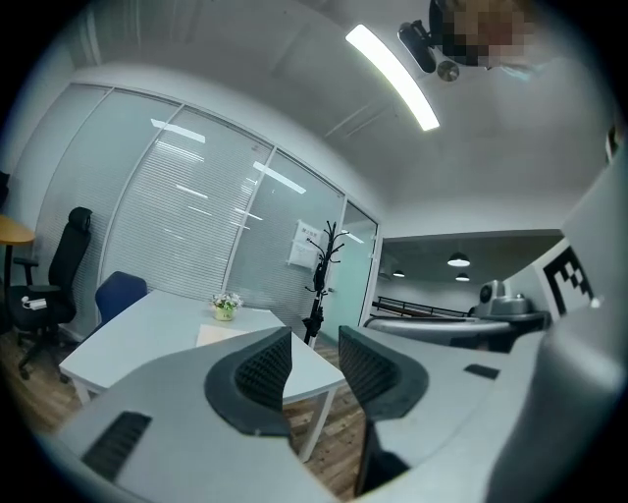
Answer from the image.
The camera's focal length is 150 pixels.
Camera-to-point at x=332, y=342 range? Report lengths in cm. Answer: Approximately 215 centimeters.
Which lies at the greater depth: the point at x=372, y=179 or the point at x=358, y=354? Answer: The point at x=372, y=179, it's more distant.
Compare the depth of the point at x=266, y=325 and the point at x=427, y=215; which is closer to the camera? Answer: Should be the point at x=266, y=325.
